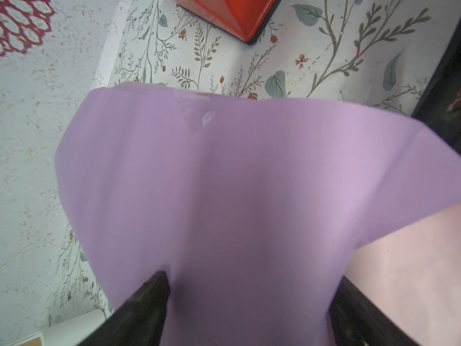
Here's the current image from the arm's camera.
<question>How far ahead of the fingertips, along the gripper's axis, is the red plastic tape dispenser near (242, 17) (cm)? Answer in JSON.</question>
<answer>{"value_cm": 13.2}</answer>
